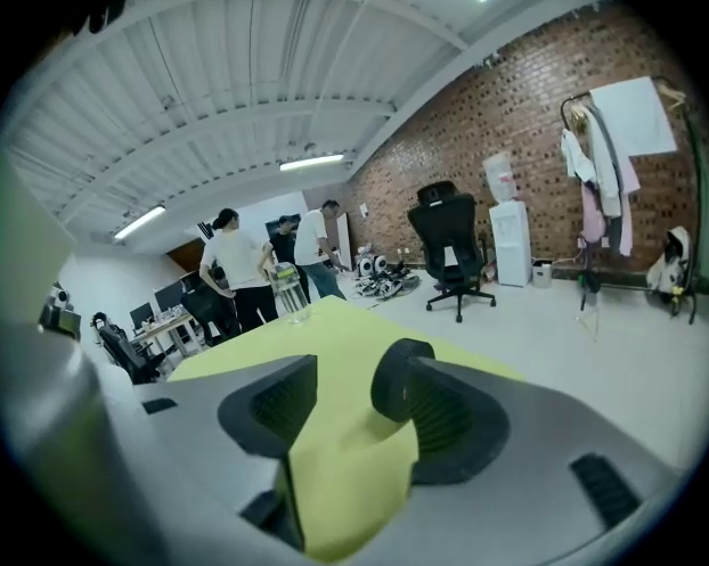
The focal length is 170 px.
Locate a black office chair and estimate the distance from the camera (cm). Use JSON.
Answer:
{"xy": [450, 251], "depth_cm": 132.3}

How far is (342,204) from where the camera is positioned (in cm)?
523.3

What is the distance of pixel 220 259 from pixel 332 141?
124.94 inches

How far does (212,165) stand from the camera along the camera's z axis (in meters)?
2.147

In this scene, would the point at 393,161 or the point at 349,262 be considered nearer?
the point at 393,161

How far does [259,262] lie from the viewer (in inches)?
56.25

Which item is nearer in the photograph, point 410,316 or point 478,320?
point 478,320

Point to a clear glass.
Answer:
[288,292]

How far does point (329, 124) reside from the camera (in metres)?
2.292

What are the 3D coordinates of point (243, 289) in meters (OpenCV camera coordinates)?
(-0.953, 0.064, 1.345)

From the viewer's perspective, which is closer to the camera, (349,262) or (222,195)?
(222,195)

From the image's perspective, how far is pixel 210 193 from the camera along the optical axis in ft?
8.733

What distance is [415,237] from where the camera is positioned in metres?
3.081

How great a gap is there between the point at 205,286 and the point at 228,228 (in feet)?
2.023

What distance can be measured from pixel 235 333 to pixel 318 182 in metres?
3.888

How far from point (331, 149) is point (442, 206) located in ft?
10.695

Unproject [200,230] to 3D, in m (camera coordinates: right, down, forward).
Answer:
(-5.104, -1.686, 4.472)

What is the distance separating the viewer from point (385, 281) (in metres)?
2.589

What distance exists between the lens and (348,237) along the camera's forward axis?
5.468 metres
